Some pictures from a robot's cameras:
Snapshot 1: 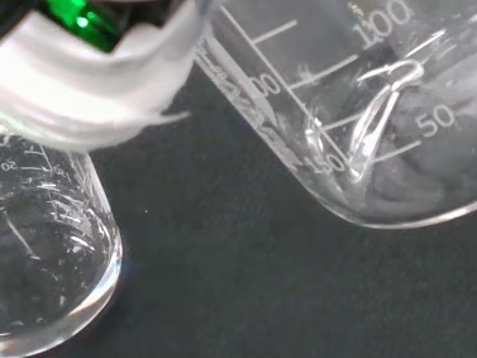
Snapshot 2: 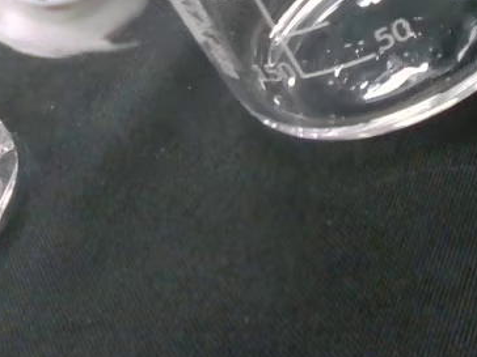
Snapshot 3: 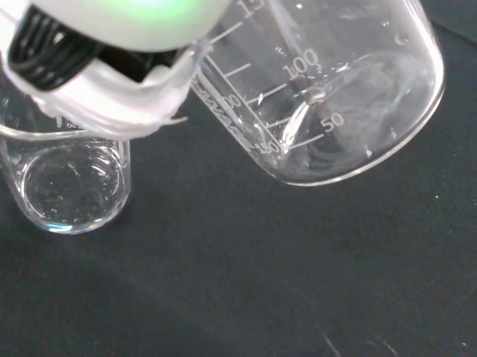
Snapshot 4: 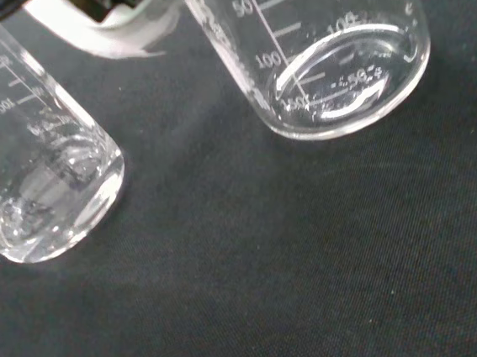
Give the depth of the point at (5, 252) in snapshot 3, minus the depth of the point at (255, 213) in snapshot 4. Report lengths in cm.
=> 8.2 centimeters
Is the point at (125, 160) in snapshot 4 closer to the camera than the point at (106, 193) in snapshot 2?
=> No
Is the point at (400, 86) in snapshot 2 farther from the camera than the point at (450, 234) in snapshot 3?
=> No
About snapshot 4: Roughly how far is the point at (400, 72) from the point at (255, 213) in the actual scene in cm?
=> Roughly 6.5 centimeters
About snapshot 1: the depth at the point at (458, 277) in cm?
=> Roughly 23.9 centimeters
